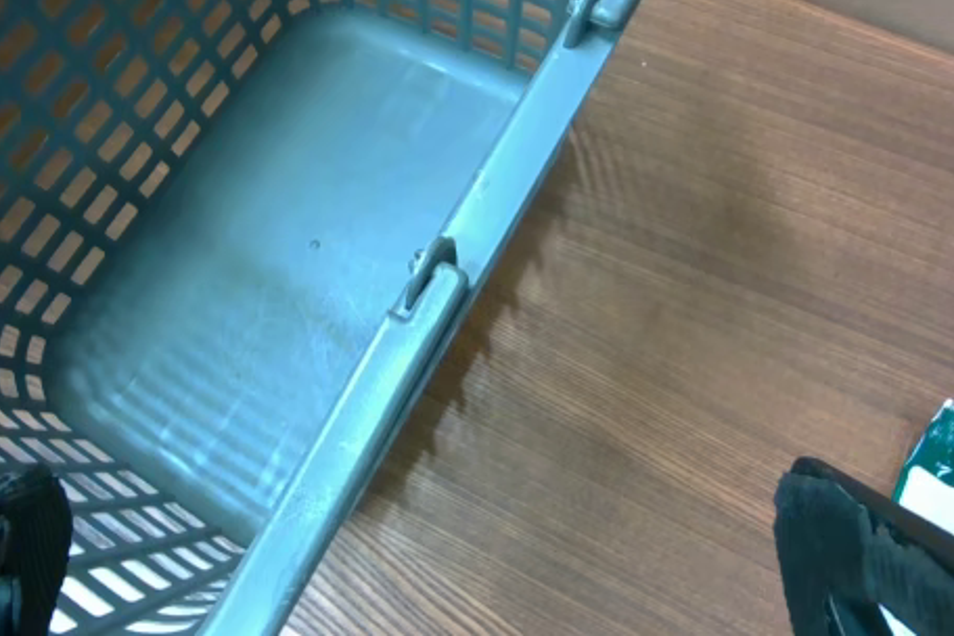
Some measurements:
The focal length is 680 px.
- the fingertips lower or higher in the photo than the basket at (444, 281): Lower.
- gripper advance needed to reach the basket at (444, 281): 9.8 centimeters.
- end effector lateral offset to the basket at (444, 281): Right by 0.6 centimeters.
